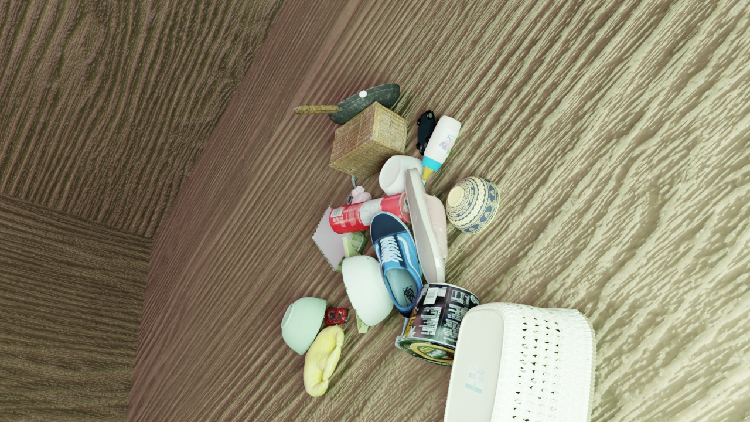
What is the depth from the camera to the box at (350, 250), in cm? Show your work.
Edges: (356, 232), (358, 333)
Physical size parallel to the image plane ≈ 22.9 cm
Apparent size = √((358 − 356)² + (333 − 232)²) = 101 px
Focal length ≈ 540 px
Distance from the camera = focal length × physical size ÷ apparent size = 540 × 22.9 ÷ 101 = 122.4 cm
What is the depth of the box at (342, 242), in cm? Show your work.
Edges: (319, 221), (359, 254)
Physical size parallel to the image plane ≈ 13.6 cm
Apparent size = √((359 − 319)² + (254 − 221)²) = 52 px
Distance from the camera = focal length × physical size ÷ apparent size = 540 × 13.6 ÷ 52 = 141.2 cm
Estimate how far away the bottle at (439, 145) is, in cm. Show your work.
Edges: (454, 119), (423, 182)
Physical size parallel to the image plane ≈ 15.5 cm
Apparent size = √((454 − 423)² + (182 − 119)²) = 70 px
Distance from the camera = focal length × physical size ÷ apparent size = 540 × 15.5 ÷ 70 = 119.6 cm
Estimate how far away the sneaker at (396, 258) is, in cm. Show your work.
Edges: (377, 213), (409, 316)
Physical size parallel to the image plane ≈ 21.5 cm
Apparent size = √((409 − 377)² + (316 − 213)²) = 108 px
Distance from the camera = focal length × physical size ÷ apparent size = 540 × 21.5 ÷ 108 = 107.5 cm
